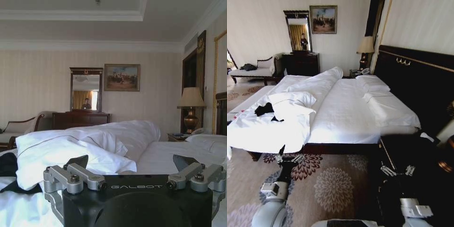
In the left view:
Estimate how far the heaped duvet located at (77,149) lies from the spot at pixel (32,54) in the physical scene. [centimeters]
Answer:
421.6 cm
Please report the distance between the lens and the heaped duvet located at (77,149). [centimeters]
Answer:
67.9 cm
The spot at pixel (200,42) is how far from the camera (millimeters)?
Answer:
3006 mm
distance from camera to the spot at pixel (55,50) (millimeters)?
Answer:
4231 mm
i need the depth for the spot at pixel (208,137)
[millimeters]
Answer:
1897 mm
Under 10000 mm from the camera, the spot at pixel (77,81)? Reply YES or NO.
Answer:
YES
